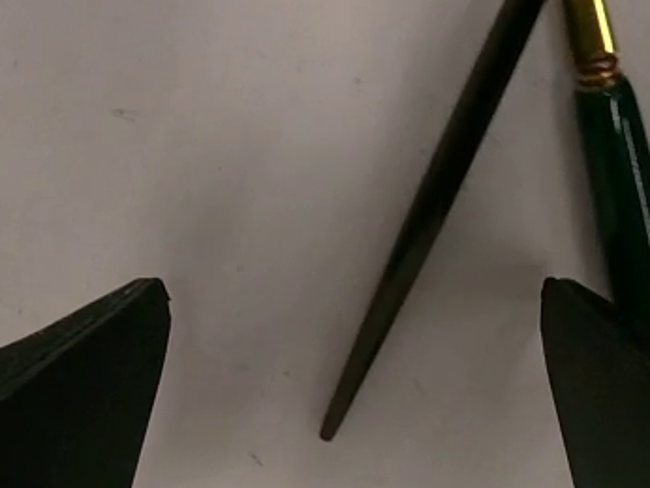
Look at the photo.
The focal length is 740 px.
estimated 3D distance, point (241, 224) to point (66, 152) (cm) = 3.9
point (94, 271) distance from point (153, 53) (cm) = 5.4
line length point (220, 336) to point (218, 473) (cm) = 4.3
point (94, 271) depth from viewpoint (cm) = 16.9
